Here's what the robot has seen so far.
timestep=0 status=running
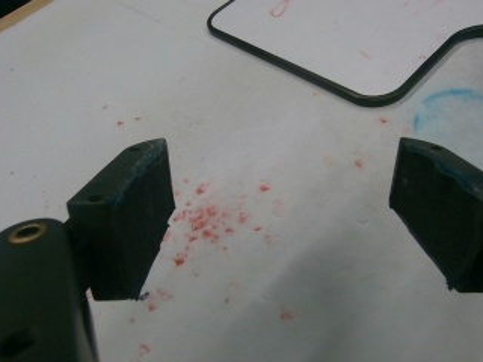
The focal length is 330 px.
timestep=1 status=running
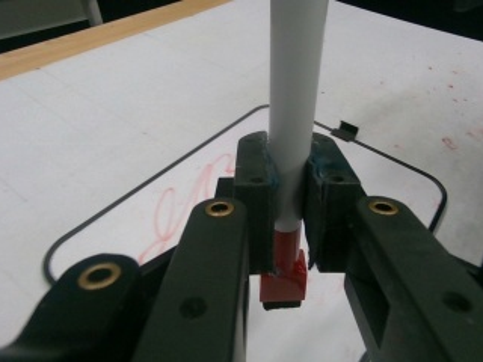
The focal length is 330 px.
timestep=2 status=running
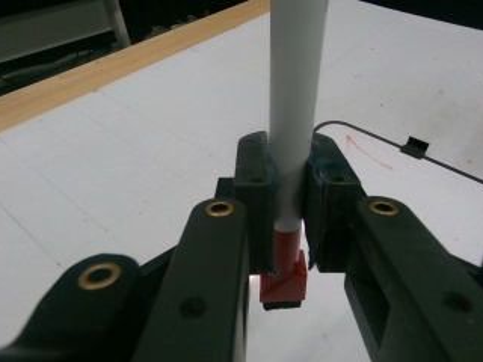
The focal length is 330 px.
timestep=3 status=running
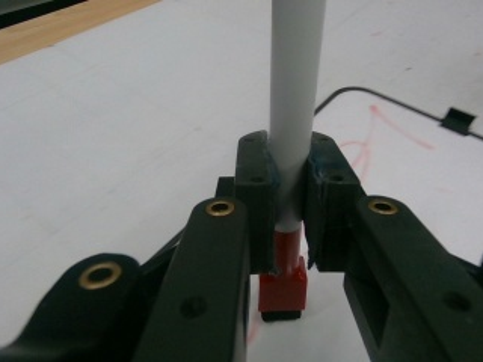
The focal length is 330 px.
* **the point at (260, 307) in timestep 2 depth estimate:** 16.4 centimeters
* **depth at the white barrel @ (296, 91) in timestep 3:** 8.2 centimeters
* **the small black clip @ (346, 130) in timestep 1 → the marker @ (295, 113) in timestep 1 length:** 18.9 centimeters
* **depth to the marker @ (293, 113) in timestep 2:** 8.6 centimeters
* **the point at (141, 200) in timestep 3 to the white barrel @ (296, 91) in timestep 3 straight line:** 10.6 centimeters
